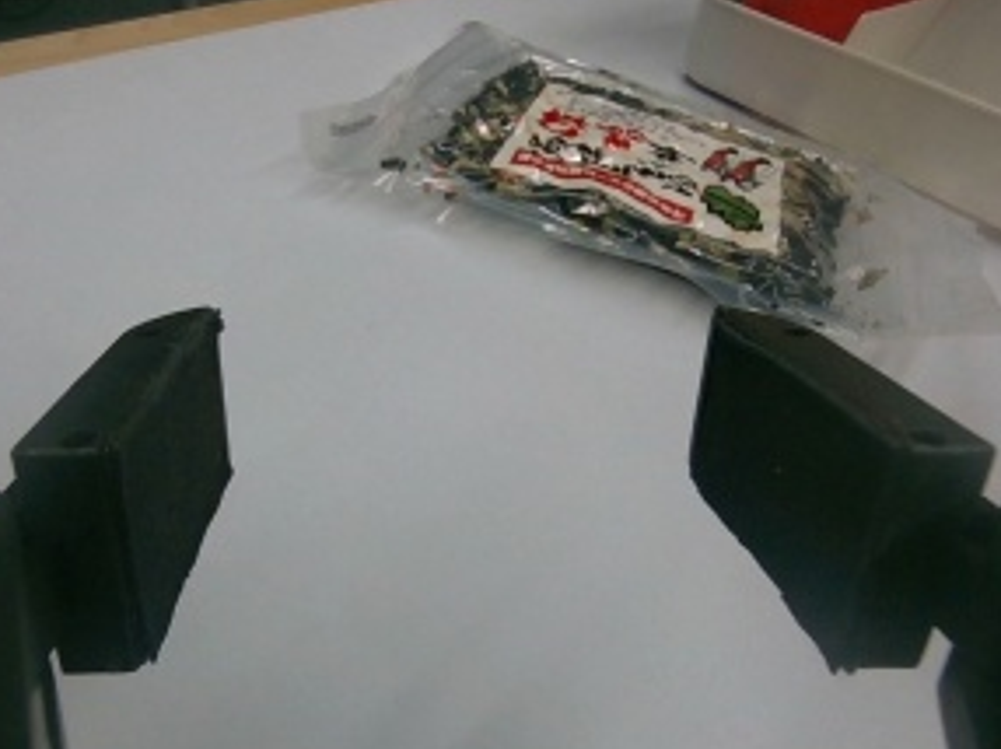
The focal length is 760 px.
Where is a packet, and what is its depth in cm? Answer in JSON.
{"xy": [509, 127], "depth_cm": 34.0}
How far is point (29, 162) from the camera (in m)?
0.294
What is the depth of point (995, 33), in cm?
42.9
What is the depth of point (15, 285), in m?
0.246
